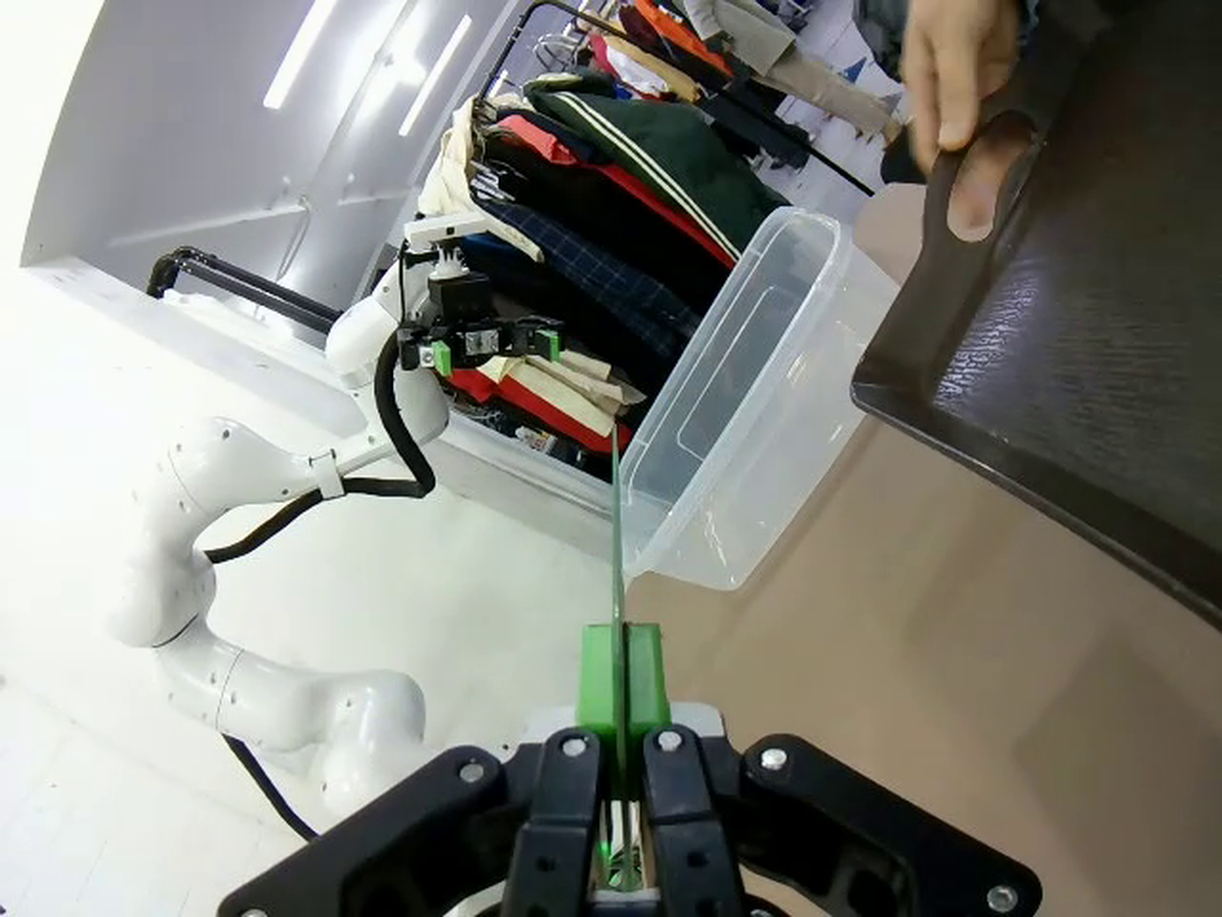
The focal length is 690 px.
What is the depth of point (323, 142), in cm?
336.8
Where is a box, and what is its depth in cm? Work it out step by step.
Position in the image: (745, 402)
Opposite edges: (660, 572), (857, 246)
Size in the image = √((857 − 660)² + (572 − 246)²) = 381 px
Actual size ≈ 29.1 cm
Depth = focal length × actual size ÷ size in the image = 690 × 29.1 ÷ 381 = 52.7 cm
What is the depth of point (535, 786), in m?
0.101
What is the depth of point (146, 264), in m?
2.227
